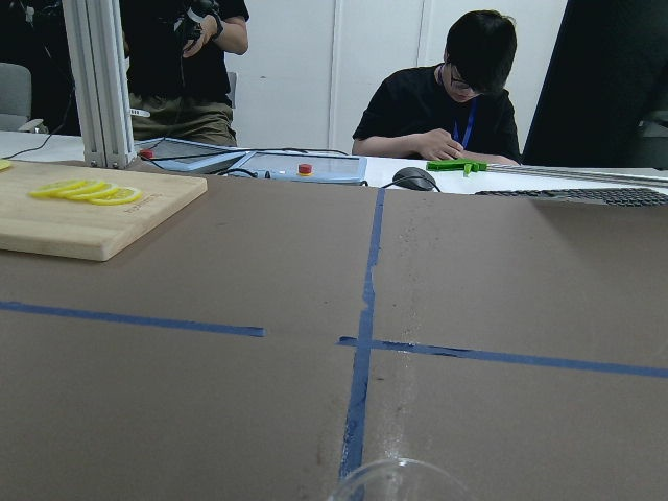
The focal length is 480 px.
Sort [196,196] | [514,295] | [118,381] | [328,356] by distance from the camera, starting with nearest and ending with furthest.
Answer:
[118,381] → [328,356] → [514,295] → [196,196]

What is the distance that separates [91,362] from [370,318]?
7.57 inches

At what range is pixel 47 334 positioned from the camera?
329mm

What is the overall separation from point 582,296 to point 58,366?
0.405m

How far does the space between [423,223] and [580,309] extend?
21.4cm

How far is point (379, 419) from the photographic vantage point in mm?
271

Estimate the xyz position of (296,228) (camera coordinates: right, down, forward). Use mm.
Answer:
(-43, -23, 540)

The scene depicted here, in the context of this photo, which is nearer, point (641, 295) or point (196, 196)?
point (641, 295)

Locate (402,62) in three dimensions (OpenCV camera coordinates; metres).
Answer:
(0.335, -0.932, 2.407)

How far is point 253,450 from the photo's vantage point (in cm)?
24.5

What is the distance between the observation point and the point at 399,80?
1578mm

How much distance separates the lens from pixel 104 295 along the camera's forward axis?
38.1 cm

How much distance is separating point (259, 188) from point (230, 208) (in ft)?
0.312

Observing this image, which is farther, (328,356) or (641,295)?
(641,295)

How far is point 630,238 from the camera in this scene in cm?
56.0

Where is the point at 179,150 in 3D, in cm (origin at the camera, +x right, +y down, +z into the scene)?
(-38.0, -23.9, 117.6)

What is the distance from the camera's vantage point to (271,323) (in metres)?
0.357

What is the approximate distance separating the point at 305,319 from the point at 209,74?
1.571m

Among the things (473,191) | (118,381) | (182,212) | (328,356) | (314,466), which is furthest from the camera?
(473,191)

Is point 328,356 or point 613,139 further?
point 613,139

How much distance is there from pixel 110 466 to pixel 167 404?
0.046m

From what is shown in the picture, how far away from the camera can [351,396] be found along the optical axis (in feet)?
0.942

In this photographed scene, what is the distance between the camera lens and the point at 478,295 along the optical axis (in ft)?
1.349
